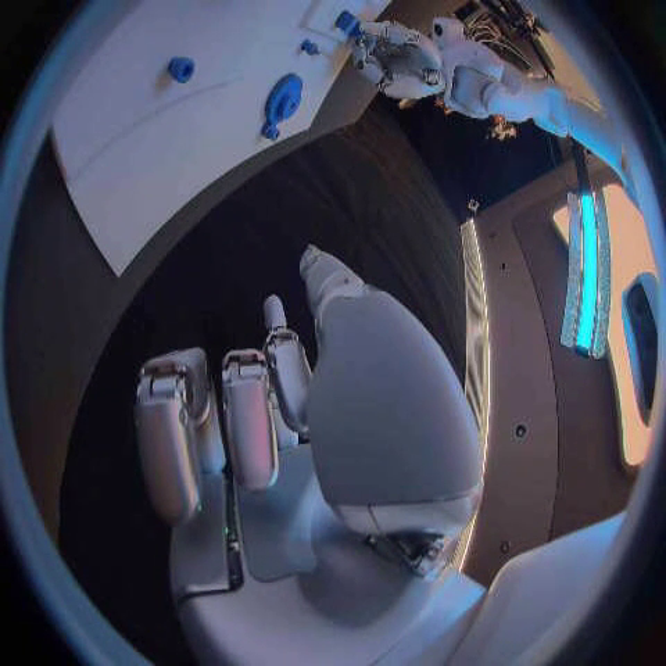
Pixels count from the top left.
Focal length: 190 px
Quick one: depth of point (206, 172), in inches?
6.1in

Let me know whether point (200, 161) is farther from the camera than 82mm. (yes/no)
Yes

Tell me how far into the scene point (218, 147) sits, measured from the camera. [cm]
14.5cm

